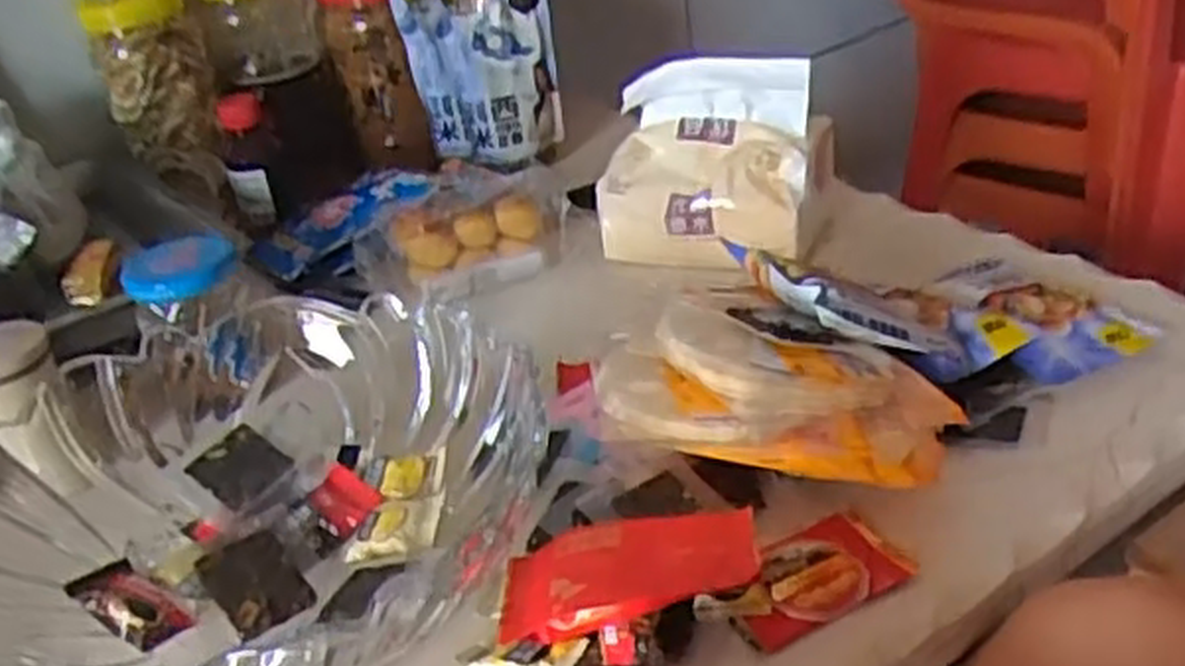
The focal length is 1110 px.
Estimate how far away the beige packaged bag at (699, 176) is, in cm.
69.0
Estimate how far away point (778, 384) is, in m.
0.464
